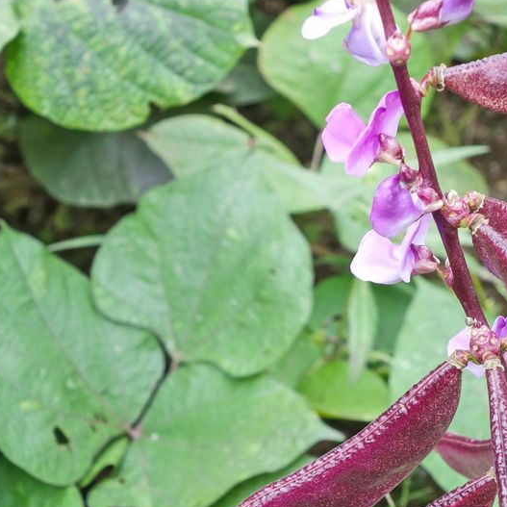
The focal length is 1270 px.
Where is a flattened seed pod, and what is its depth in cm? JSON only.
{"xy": [351, 468], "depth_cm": 32.4}
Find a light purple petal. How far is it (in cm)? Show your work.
Position in the image: (393, 208)
Endpoints: (388, 237), (399, 178)
Span in the image = √((399 − 388)² + (237 − 178)²) = 60 px
Physical span ≈ 1.5 cm
Distance = focal length × physical span / span in the image = 1270 × 1.5 / 60 = 31.8 cm
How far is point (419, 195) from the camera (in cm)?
31.6
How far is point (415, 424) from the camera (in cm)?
32.3
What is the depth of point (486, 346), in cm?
32.2
